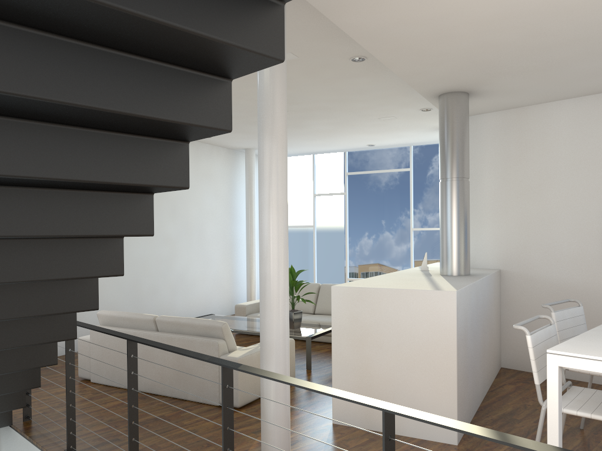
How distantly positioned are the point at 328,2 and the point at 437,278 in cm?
203

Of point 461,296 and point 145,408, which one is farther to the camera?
point 145,408

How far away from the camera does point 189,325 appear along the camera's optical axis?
3.71m

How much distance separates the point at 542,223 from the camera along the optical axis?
422cm

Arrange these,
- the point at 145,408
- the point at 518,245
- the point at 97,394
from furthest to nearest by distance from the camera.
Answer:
the point at 518,245 > the point at 97,394 > the point at 145,408

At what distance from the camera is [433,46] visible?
290 centimetres

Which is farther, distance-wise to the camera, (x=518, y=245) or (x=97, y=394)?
(x=518, y=245)

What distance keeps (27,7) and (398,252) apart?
6785 millimetres

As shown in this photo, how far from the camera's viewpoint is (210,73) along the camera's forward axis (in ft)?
5.23

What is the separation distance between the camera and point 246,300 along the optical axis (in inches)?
311

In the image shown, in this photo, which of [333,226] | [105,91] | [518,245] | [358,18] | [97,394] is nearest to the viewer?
[105,91]

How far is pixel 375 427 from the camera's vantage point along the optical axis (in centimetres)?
306

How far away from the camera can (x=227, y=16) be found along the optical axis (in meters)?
1.35

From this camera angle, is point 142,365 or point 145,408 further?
point 142,365

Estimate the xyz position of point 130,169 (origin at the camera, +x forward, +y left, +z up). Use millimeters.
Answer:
(1683, 550, 225)

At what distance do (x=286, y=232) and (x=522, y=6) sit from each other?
1519 millimetres

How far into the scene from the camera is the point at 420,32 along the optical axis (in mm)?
2684

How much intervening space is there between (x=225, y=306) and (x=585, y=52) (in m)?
5.57

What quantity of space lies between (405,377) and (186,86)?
2.12 m

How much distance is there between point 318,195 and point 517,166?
13.4 ft

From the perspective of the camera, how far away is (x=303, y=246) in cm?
830

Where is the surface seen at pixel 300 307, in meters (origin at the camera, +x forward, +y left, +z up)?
(6.22, 0.01, -0.82)

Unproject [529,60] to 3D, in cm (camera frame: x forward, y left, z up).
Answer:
(315, -139, 108)
